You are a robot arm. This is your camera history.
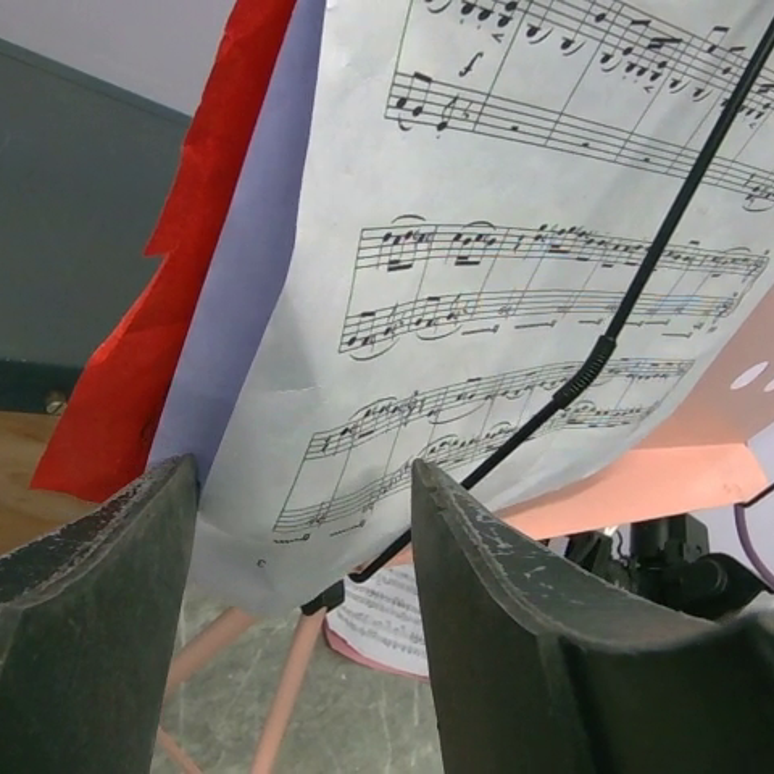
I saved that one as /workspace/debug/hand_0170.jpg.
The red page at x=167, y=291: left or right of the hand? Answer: left
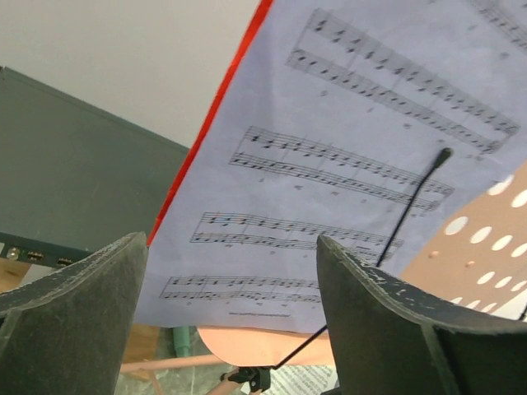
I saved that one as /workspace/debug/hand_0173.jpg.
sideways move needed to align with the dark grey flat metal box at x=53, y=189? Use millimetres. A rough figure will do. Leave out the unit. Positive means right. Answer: -213
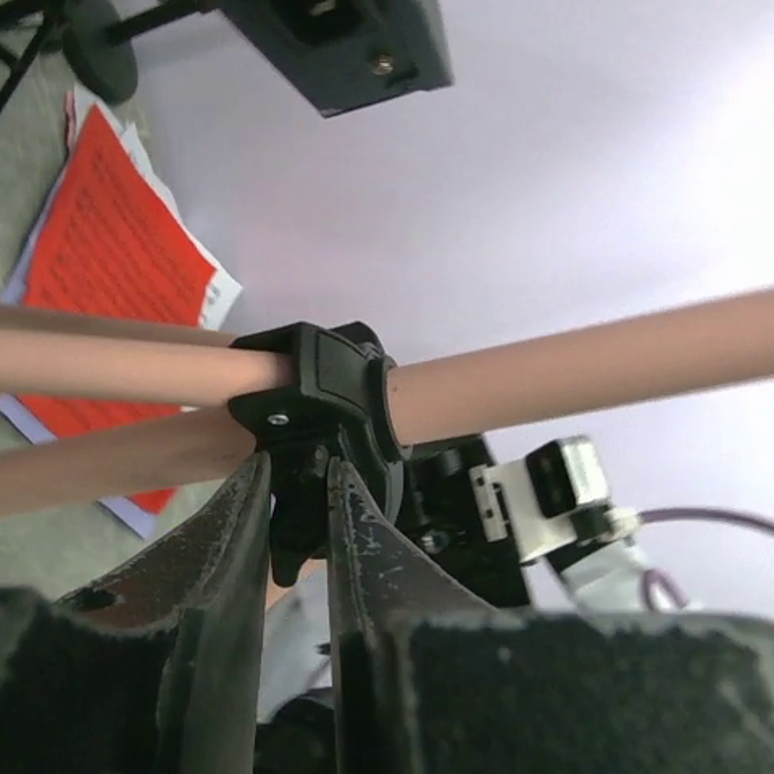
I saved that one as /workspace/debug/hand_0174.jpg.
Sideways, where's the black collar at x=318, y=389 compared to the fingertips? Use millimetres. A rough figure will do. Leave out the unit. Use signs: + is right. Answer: 4
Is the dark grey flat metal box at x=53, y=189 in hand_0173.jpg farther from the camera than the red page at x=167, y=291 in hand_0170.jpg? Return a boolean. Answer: true
